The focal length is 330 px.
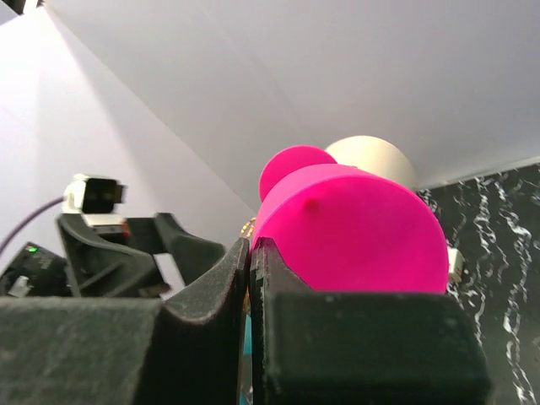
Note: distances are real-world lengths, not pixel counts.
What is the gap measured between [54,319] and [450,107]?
31.88 inches

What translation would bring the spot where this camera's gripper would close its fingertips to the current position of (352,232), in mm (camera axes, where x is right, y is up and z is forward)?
(55, 2, 40)

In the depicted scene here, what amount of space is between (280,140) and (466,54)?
1.604 feet

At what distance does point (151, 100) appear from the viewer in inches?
39.76

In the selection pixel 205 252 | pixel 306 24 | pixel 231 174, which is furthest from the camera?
pixel 231 174

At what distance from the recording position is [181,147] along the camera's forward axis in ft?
3.584

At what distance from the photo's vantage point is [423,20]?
23.84 inches

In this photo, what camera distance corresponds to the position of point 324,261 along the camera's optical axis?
193 mm

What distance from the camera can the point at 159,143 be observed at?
1038mm

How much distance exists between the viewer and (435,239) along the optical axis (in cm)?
15.5

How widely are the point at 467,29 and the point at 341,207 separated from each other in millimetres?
600

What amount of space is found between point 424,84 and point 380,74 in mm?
92

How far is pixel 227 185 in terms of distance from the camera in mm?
1193

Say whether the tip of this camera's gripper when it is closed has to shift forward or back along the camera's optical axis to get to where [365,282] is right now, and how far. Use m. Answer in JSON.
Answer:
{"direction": "forward", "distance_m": 0.032}

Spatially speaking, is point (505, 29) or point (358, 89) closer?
point (505, 29)

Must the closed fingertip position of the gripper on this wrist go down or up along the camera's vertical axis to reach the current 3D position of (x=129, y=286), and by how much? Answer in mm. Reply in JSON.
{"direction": "down", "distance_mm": 48}

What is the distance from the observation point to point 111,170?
0.918m

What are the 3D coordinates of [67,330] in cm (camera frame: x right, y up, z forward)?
(-1.9, -1.2, 3.1)

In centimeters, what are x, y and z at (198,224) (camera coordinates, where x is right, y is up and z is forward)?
(-23.3, -5.9, 107.8)

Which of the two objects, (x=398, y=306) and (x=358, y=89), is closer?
(x=398, y=306)

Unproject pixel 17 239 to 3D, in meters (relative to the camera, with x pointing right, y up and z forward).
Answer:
(-0.572, -0.076, 0.741)

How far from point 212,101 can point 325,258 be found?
83.9 cm

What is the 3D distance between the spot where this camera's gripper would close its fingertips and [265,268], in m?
0.048

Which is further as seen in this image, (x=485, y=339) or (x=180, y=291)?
(x=180, y=291)

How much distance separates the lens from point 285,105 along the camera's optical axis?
86.1 cm

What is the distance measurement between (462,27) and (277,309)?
0.728 meters

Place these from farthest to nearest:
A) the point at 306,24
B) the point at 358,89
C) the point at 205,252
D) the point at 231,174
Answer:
the point at 231,174 → the point at 358,89 → the point at 306,24 → the point at 205,252
